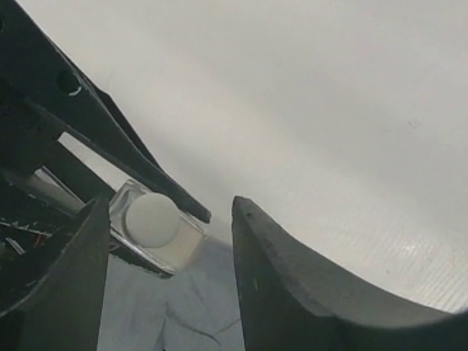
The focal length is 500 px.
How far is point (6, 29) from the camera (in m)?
0.151
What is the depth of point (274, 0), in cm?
54.0
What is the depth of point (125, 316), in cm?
46.1
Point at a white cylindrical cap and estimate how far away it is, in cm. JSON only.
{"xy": [151, 216], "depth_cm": 18.2}
